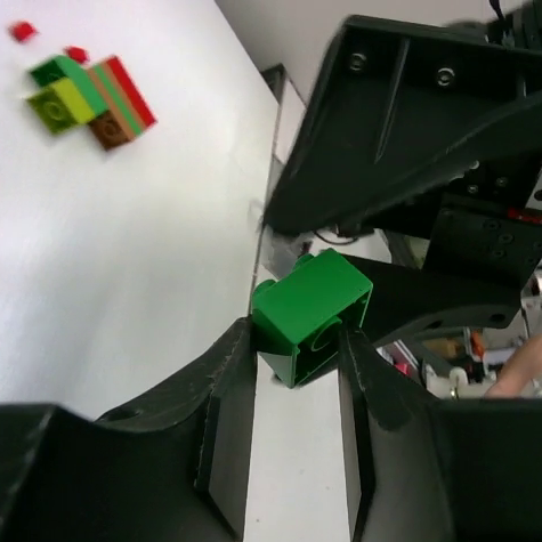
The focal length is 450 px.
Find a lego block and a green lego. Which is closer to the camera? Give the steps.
Lego block: at (61, 107), depth: about 33.3 cm
Green lego: at (299, 310), depth: about 13.8 cm
Compare the depths: 13.8 < 33.3
Answer: green lego
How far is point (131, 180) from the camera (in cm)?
41.7
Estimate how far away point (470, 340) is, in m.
3.029
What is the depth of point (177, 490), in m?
0.071
